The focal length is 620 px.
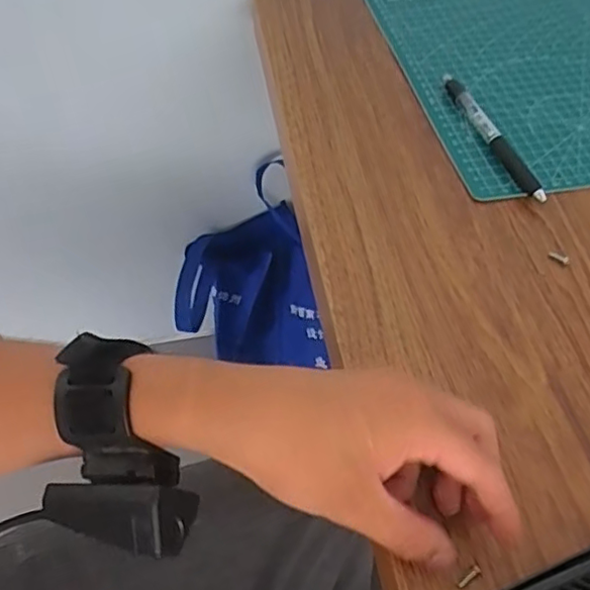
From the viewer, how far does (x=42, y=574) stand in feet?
1.373

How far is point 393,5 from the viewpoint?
570 millimetres

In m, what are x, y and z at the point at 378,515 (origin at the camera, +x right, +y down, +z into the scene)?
(0.035, 0.093, 0.259)

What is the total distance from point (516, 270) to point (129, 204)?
59.6 cm

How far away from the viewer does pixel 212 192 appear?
83.6 centimetres

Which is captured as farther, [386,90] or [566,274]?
[386,90]

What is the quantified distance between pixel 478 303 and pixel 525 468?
0.103 metres

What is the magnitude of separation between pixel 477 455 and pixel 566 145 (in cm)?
30.0

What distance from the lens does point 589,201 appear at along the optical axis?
17.18 inches

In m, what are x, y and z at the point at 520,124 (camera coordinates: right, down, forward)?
(0.175, -0.132, 0.479)

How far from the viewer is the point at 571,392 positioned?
346 mm

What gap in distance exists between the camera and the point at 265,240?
2.963 feet

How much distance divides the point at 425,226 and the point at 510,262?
5.9 cm

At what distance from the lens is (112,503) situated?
276 millimetres

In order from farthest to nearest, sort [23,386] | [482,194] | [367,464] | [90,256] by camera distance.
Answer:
1. [90,256]
2. [482,194]
3. [23,386]
4. [367,464]

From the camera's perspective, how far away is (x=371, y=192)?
427mm

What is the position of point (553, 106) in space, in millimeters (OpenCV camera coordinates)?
(207, -151, 495)

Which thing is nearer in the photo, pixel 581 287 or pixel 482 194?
pixel 581 287

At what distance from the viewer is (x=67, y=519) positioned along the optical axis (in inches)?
11.29

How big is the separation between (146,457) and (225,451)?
1.87 inches

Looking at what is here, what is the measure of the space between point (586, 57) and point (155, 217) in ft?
1.866

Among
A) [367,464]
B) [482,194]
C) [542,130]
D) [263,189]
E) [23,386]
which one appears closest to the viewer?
[367,464]

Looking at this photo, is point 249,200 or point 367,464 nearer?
point 367,464
